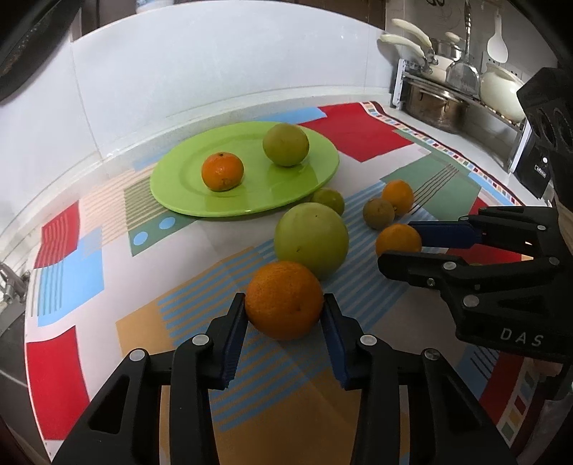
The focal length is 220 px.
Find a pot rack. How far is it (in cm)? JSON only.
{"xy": [440, 87], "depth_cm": 34.6}
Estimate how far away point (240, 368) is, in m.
0.11
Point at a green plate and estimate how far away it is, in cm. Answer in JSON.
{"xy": [178, 186], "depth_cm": 20.6}
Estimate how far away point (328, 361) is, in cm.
11.1
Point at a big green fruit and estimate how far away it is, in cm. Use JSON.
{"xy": [310, 244], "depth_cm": 12.4}
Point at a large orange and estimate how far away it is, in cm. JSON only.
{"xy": [284, 299], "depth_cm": 9.7}
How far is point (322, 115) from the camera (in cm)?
35.9
